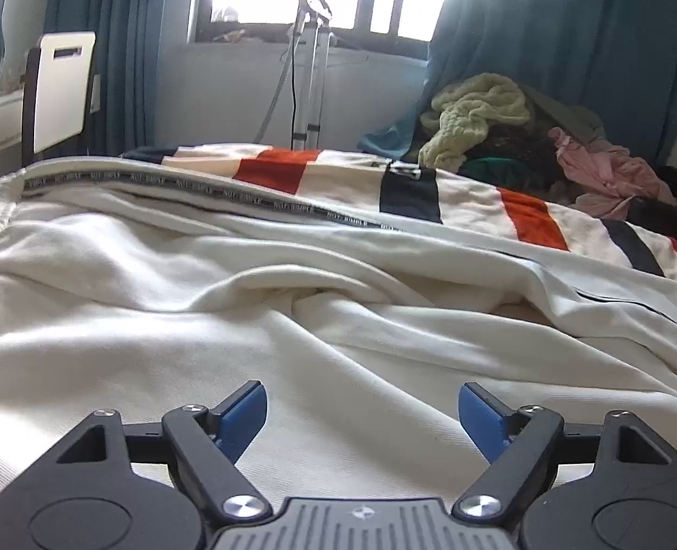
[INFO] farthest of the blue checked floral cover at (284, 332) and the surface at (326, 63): blue checked floral cover not found
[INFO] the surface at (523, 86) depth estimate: 1.415 meters
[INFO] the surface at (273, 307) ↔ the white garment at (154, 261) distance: 0.116 meters
